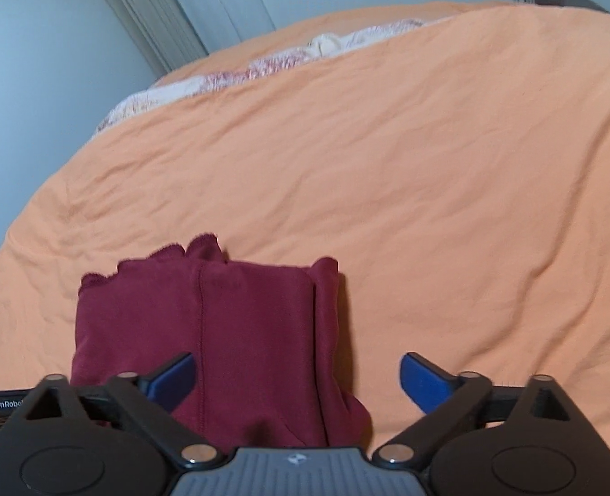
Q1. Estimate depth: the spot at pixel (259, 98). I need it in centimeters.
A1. 52.8

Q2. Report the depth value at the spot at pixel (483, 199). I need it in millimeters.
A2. 273

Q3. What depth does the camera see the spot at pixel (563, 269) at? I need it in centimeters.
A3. 20.5

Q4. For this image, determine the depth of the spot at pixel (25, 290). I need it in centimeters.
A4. 52.3

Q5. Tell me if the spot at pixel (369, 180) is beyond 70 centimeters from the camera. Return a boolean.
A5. False

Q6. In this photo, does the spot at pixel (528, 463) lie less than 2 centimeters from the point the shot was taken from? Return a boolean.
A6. False

